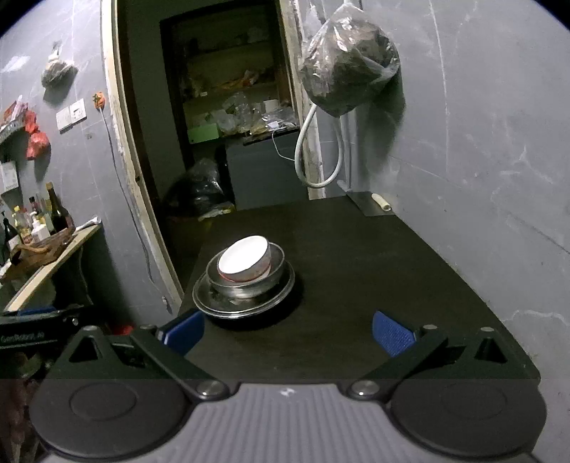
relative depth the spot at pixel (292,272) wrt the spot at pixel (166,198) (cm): -148
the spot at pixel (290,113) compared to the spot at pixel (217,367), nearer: spot at pixel (217,367)
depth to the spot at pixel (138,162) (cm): 95
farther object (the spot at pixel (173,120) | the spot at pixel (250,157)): spot at pixel (173,120)
